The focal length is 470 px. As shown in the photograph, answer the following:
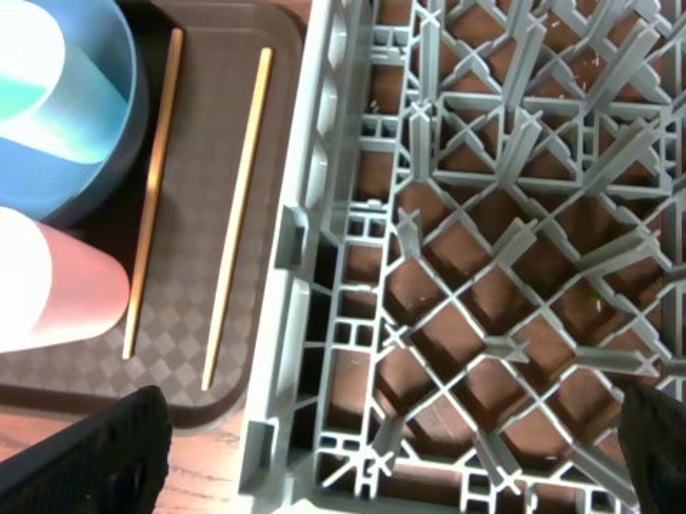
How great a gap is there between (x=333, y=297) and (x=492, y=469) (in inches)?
5.11

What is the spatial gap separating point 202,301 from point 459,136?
0.198 meters

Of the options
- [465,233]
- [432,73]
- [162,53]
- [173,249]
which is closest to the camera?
[432,73]

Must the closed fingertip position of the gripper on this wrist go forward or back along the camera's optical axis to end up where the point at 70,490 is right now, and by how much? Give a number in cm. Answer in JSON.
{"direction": "back", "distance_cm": 2.3}

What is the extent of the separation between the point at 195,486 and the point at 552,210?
0.282 meters

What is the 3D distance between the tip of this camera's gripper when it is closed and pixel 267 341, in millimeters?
116

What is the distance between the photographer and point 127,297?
1.055ft

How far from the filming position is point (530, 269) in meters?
0.281

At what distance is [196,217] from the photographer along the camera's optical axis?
326mm

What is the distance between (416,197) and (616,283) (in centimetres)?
13.5

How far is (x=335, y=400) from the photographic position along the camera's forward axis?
288 millimetres

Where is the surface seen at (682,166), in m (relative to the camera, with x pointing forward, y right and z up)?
(0.271, 0.213, 0.057)

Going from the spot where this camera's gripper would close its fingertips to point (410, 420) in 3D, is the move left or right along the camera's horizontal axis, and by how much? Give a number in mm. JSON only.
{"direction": "right", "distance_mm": 33}

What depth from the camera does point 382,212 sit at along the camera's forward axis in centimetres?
29.4

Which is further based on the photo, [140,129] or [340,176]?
[140,129]

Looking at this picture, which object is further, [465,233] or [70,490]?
[465,233]

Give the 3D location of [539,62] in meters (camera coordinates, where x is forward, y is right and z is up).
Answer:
(0.298, 0.132, 0.131)

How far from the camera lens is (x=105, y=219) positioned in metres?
0.337

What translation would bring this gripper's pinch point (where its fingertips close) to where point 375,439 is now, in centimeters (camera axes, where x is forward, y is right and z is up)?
(15.2, 0.9, -6.3)

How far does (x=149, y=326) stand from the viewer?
0.318 m

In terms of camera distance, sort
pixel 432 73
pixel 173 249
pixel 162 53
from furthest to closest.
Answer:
1. pixel 162 53
2. pixel 173 249
3. pixel 432 73

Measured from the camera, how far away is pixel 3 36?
0.284 m

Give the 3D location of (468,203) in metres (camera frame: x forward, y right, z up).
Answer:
(0.280, 0.077, 0.033)

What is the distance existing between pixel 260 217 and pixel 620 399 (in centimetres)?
25.0

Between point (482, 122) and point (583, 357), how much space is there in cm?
15.6

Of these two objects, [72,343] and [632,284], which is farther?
[72,343]

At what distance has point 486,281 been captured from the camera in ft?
0.938
